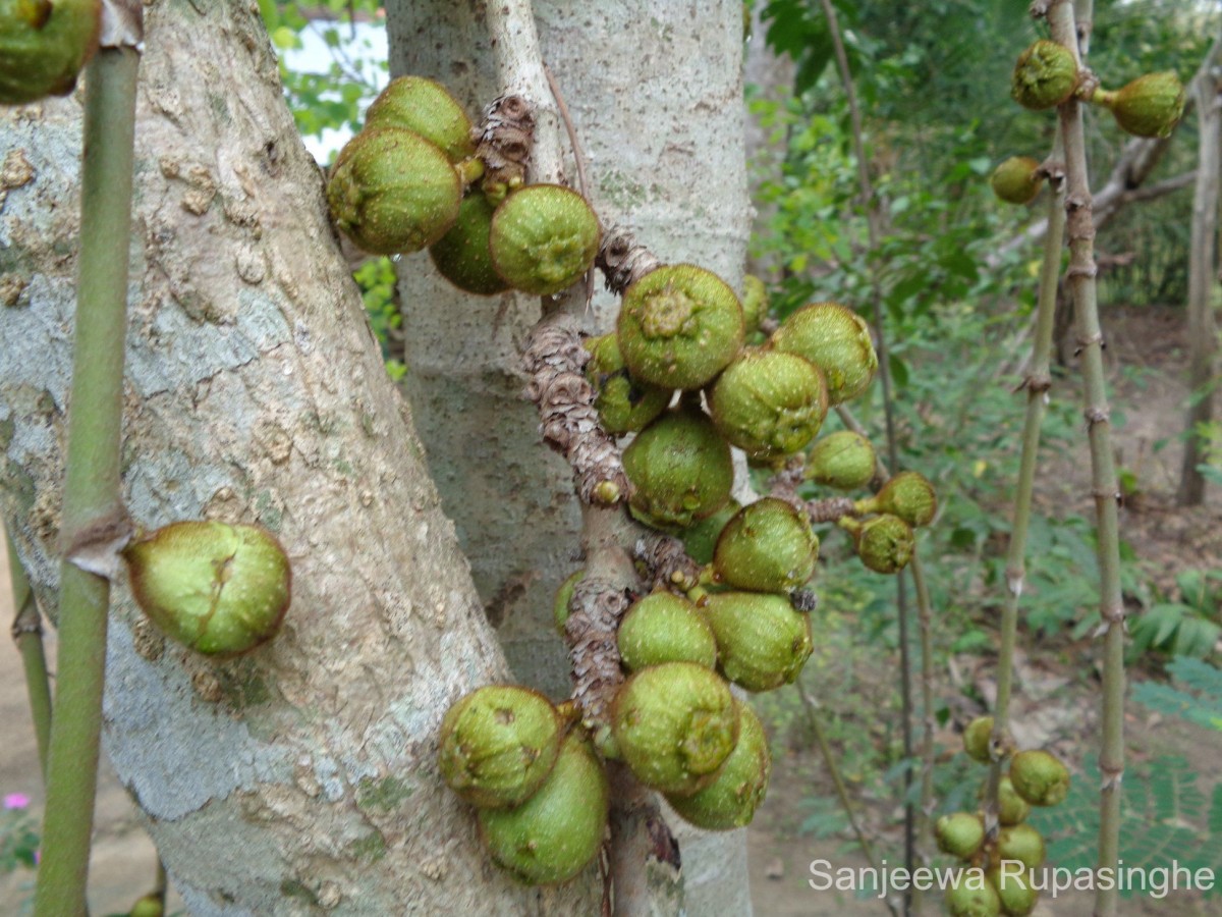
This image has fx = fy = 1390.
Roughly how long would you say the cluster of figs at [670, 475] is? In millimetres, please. My estimate is 169 millimetres.
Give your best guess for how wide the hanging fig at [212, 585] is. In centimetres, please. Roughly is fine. Close to 2 centimetres.
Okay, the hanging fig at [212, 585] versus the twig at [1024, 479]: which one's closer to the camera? Closer: the hanging fig
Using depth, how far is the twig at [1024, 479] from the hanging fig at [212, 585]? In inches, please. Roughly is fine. Around 11 inches.
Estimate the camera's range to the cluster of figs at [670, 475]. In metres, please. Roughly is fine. Estimated at 0.30 metres.
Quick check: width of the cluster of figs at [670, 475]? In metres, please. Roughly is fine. 0.11 metres, roughly.
